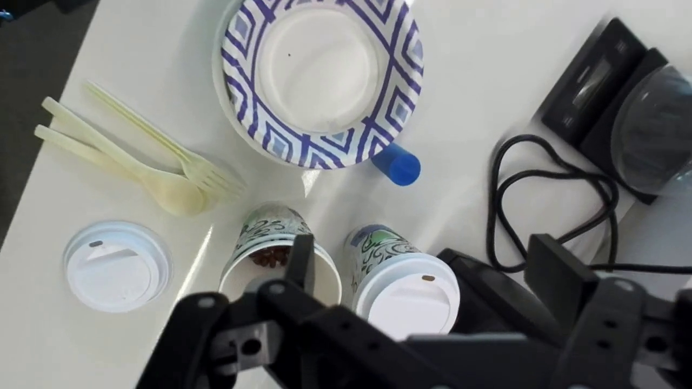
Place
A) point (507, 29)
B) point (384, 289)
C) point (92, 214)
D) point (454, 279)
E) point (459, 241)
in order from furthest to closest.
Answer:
1. point (459, 241)
2. point (507, 29)
3. point (92, 214)
4. point (454, 279)
5. point (384, 289)

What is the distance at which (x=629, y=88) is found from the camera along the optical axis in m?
0.43

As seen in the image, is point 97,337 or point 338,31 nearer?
point 338,31

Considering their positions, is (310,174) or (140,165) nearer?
(140,165)

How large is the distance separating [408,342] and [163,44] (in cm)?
32.7

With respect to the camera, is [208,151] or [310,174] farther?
[310,174]

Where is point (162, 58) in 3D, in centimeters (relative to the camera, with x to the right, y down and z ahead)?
(-15.4, -11.5, 33.0)

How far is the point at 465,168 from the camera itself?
0.43 meters

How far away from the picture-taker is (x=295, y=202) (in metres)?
0.40

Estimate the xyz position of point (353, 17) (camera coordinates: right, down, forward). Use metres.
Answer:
(0.004, -0.144, 0.318)

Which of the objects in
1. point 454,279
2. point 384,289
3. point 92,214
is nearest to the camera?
point 384,289

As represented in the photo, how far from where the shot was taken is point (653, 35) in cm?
42.5

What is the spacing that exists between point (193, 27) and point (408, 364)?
0.34 meters

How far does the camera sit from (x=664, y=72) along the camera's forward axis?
410 mm

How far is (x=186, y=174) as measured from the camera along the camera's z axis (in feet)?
1.14

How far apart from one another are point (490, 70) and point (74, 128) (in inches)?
15.09

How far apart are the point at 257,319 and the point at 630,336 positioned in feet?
0.30

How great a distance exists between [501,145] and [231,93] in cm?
28.8

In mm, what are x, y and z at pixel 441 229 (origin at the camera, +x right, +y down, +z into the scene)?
(106, 37, 447)

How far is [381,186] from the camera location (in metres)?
0.41

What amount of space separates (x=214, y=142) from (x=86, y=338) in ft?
0.78

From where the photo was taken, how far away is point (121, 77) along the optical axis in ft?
1.07

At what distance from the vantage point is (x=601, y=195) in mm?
479
